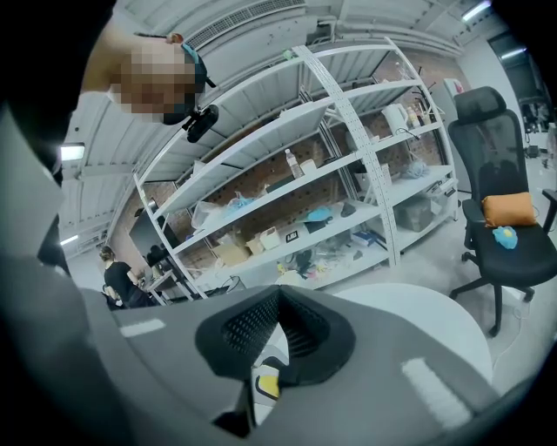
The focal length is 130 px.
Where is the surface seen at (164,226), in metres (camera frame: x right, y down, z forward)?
(-1.267, 0.060, 1.157)

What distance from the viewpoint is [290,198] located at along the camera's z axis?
4.890 ft

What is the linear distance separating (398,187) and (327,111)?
2.884ft

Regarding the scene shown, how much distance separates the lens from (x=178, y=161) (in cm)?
115.5

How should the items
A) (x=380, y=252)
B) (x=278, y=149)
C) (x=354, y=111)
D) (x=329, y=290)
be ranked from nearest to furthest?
(x=354, y=111)
(x=380, y=252)
(x=329, y=290)
(x=278, y=149)

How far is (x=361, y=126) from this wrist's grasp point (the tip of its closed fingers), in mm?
1027

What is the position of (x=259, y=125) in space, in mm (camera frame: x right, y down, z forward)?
(-230, -1043, 1261)

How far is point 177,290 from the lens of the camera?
2129 millimetres

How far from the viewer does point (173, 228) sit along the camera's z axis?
181.2cm

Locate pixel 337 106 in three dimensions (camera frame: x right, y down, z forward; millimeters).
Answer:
(365, -735, 654)

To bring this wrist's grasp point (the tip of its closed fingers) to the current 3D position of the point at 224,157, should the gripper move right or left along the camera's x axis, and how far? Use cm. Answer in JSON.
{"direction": "left", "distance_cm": 37.8}

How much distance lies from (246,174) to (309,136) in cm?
81.3

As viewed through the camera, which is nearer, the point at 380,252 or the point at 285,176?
the point at 380,252

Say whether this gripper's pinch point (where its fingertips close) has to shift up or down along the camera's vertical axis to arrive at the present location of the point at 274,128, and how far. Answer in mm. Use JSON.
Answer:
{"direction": "up", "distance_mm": 636}

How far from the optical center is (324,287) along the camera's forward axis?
1.18 metres

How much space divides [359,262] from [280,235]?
2.423 feet

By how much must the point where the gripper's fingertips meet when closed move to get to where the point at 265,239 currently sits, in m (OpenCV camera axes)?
(-0.113, 0.105, 0.951)

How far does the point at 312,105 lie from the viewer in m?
0.67

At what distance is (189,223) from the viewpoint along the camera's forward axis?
1.73m

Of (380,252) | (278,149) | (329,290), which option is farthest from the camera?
(278,149)

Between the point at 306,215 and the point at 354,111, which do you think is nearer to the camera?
the point at 354,111

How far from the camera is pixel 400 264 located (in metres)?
0.89

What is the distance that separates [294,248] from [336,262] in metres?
0.46

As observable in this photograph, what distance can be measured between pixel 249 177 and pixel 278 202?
45.3 cm

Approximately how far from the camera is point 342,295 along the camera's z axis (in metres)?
0.35

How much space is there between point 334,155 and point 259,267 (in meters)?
1.62

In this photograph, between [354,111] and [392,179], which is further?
[392,179]
